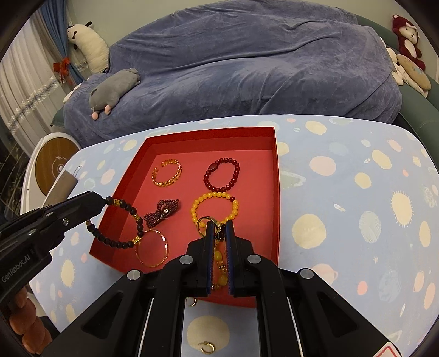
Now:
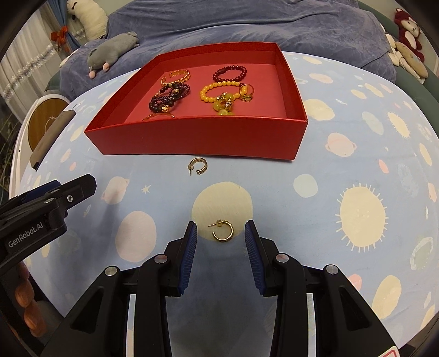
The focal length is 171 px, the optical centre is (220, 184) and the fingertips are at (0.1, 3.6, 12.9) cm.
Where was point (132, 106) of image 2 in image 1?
[126, 214]
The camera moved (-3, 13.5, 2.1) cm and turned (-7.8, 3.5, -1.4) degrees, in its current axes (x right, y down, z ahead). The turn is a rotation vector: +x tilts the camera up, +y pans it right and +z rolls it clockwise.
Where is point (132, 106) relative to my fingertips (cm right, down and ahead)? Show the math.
Match in image 1: (126, 214)
Lens distortion: too large to triangulate
Depth ≈ 23.8 cm
Right of the camera ≈ -14.9 cm
Down from the camera ≈ -13.2 cm
Offset = (right, down, depth) − fingertips = (-14.9, -13.2, 23.8) − (0.1, 3.6, 12.9) = (-15.0, -16.8, 10.9) cm
If I closed now, would that point be between the fingertips? no
